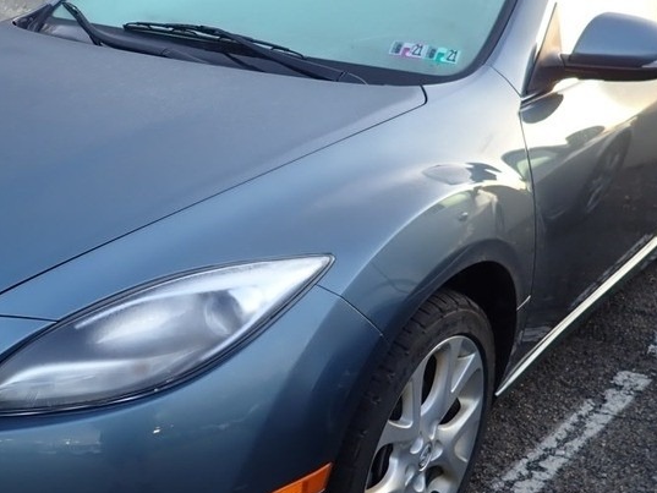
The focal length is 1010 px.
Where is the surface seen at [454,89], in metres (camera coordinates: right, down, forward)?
(0.31, -0.39, 2.53)

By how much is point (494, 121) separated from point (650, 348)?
5.40 ft

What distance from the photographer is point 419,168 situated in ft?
7.38

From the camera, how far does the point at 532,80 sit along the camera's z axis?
2658 millimetres

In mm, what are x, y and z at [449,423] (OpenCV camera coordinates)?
(281, 417, 2424)

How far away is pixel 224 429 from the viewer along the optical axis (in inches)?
68.7

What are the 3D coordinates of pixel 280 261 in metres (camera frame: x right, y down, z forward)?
(-0.09, 0.03, 1.90)

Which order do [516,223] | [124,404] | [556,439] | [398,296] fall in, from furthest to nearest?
1. [556,439]
2. [516,223]
3. [398,296]
4. [124,404]

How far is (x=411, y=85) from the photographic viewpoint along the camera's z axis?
8.40 feet

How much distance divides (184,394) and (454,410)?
936 millimetres

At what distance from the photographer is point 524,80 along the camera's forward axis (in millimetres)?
2638

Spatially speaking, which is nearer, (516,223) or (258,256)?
(258,256)

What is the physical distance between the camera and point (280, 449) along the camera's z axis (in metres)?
1.82

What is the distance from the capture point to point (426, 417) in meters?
2.28

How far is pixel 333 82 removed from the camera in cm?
259

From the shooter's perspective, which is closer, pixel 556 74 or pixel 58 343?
pixel 58 343

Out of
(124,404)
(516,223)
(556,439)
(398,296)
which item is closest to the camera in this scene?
(124,404)

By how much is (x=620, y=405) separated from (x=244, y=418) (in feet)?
6.38

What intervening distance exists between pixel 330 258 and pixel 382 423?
35 centimetres

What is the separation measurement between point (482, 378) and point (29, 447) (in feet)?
3.97

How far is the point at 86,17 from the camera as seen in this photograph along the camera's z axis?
315cm

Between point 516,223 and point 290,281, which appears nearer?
point 290,281

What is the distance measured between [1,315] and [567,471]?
1834 mm
